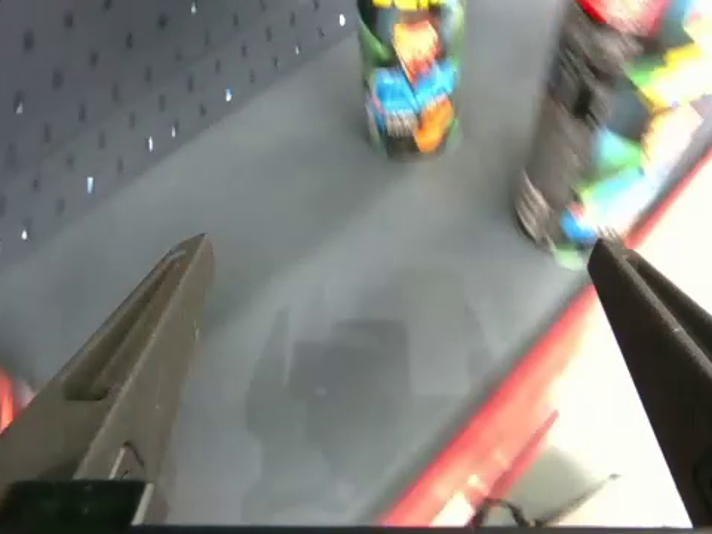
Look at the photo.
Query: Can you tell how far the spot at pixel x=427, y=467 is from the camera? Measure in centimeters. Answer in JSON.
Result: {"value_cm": 23.3}
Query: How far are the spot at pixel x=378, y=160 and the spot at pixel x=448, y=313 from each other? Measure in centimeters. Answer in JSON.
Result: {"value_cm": 13.2}
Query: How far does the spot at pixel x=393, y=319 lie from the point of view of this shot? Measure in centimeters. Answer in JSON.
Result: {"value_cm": 28.0}
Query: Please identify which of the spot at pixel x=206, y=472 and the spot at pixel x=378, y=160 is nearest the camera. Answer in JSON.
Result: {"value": "spot at pixel x=206, y=472"}
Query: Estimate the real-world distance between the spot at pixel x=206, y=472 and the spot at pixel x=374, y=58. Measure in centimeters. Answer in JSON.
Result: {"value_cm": 24.7}
